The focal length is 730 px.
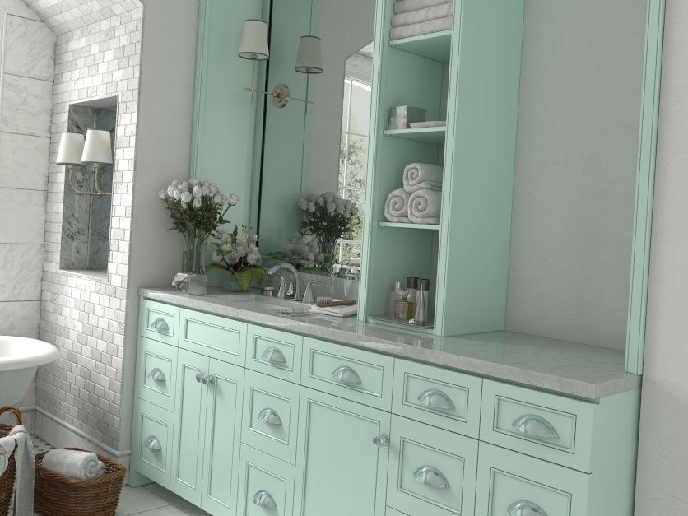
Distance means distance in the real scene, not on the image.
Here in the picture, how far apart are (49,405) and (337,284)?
225 centimetres

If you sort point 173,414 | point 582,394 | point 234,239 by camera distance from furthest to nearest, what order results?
point 234,239 → point 173,414 → point 582,394

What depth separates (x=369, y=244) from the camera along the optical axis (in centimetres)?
328

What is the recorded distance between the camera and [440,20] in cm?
304

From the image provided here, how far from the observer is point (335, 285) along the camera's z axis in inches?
160

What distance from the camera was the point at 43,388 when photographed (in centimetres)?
499

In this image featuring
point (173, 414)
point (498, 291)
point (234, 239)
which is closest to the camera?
point (498, 291)

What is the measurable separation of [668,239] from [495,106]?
105cm

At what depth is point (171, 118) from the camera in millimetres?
4271

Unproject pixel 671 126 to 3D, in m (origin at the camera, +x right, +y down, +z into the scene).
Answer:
(1.06, -0.43, 2.32)

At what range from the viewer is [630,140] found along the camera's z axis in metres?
2.85

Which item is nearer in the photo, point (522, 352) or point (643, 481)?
point (643, 481)

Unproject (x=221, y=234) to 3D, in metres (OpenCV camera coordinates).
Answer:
(-0.73, -0.14, 4.35)

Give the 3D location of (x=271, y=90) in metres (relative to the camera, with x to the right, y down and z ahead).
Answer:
(-0.45, -1.05, 4.51)

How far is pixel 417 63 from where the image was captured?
3.41 m

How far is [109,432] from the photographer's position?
14.1 ft

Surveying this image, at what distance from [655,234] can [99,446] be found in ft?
11.1

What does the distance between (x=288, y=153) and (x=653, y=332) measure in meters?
2.58

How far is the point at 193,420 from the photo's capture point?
3792mm

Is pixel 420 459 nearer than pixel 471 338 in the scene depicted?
Yes

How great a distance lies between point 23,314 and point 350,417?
9.79ft

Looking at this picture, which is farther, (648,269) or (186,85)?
(186,85)

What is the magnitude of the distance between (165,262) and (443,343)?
6.93ft
